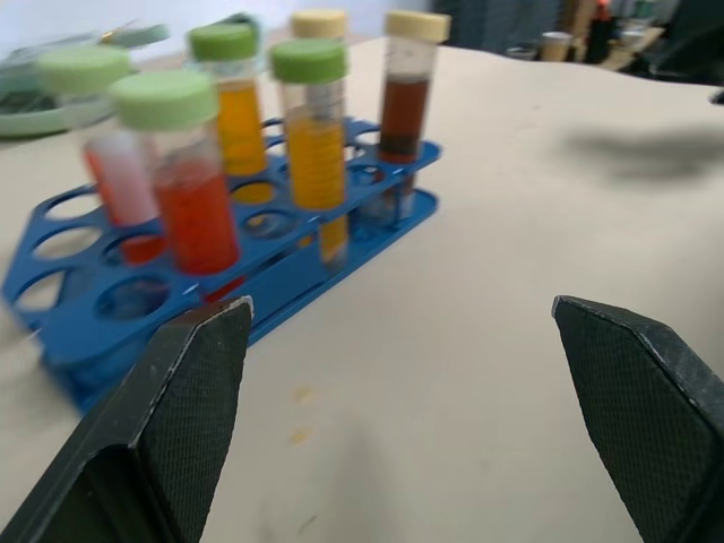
[INFO] deeper of the point at (190,137) and the point at (164,475): point at (190,137)
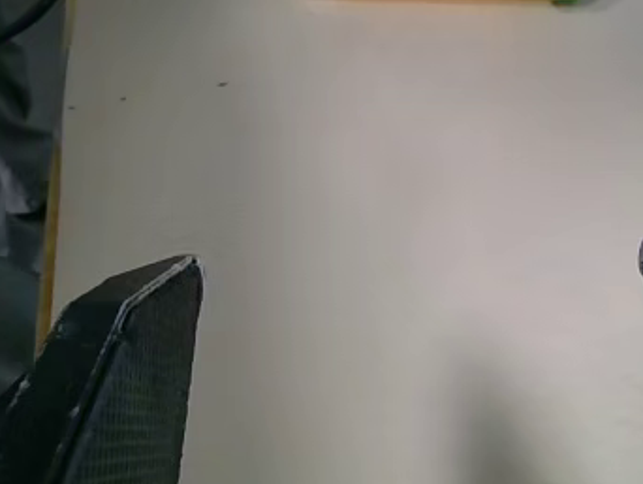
[INFO] deeper of the point at (179,409) and the point at (292,471): point at (292,471)
